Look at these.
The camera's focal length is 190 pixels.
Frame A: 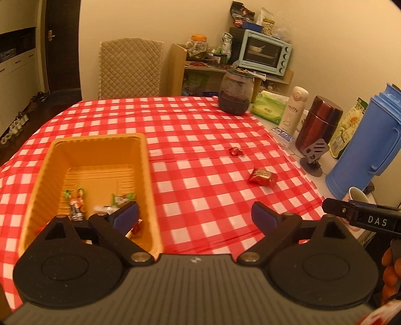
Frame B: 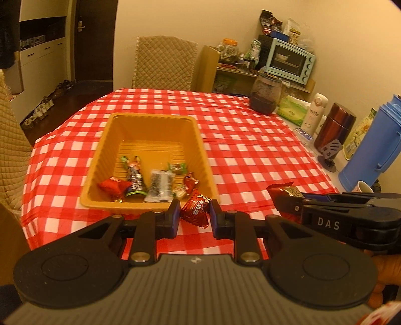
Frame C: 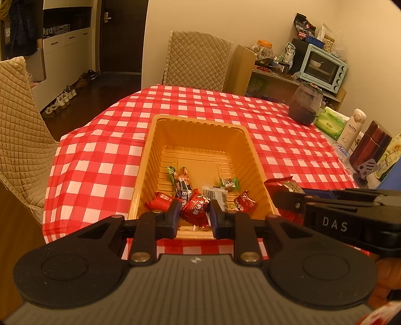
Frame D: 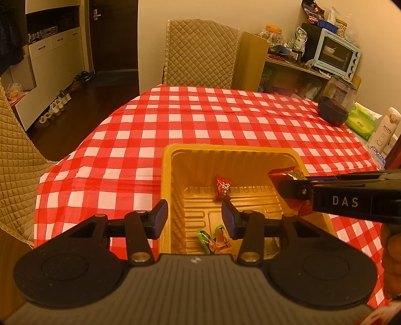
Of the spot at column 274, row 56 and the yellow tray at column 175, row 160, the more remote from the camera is the spot at column 274, row 56.
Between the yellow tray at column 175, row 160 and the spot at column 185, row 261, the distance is 8.0 in.
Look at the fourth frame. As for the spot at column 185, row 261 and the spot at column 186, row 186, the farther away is the spot at column 186, row 186.
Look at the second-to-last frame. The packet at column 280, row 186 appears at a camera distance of 7.2 in.
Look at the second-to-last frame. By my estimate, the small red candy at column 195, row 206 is 5.7 in from the camera.
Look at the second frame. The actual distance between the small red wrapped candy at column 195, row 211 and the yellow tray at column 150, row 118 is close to 13.9 in.
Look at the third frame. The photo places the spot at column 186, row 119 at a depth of 16.2 in.
